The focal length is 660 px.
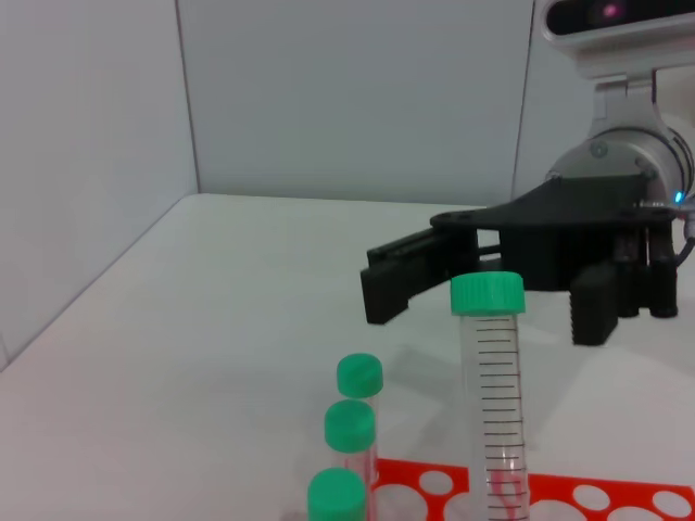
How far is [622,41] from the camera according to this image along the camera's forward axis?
320 mm

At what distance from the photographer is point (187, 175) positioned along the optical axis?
0.78m

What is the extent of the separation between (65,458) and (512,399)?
0.31m

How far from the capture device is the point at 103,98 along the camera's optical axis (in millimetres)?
585

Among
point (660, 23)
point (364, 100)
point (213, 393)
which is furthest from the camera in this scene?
point (364, 100)

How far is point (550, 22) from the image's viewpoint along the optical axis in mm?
331

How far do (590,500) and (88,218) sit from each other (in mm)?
455

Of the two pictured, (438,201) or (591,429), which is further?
(438,201)

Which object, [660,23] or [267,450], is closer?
[660,23]

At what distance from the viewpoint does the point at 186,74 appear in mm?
746

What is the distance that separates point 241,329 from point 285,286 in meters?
0.08

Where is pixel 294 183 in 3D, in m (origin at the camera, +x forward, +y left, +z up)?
(0.791, 0.054, 0.096)

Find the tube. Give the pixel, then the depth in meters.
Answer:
(491, 403), 0.187 meters

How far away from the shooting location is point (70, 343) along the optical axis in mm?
510

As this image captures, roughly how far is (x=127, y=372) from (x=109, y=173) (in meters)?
0.21

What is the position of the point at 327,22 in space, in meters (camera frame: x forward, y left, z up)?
(0.702, 0.014, 0.255)

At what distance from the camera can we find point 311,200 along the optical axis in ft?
2.52

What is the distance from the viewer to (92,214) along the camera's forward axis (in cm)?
58.4
